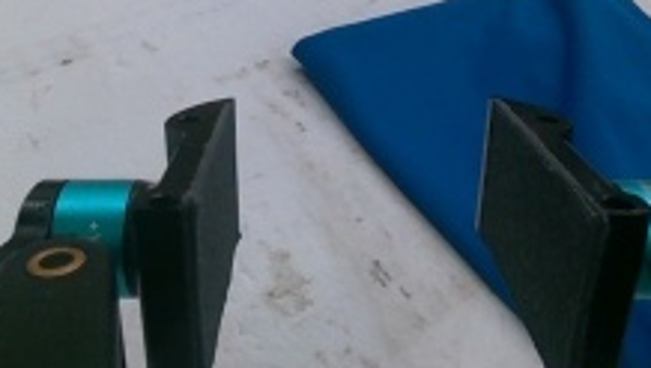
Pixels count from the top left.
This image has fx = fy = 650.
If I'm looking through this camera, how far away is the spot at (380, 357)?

7.5in.

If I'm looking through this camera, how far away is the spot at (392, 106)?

10.0in.

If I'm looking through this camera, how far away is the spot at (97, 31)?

9.9in.

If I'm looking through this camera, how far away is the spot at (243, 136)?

9.2in.

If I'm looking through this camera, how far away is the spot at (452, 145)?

9.8in.

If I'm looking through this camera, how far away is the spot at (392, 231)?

8.7in.

